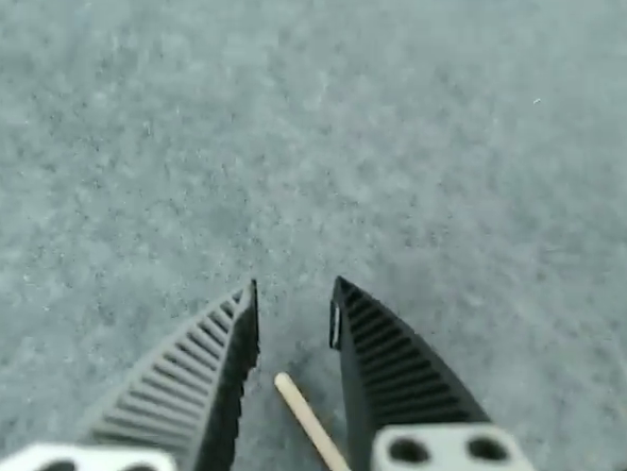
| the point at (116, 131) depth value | 19 centimetres |
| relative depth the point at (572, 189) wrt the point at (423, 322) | 5 centimetres |
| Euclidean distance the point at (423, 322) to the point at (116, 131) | 15 centimetres |
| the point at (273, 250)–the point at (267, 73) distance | 9 centimetres |
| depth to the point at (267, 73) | 22 centimetres |
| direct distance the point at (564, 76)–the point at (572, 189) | 7 centimetres |
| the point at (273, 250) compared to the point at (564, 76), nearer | the point at (273, 250) |
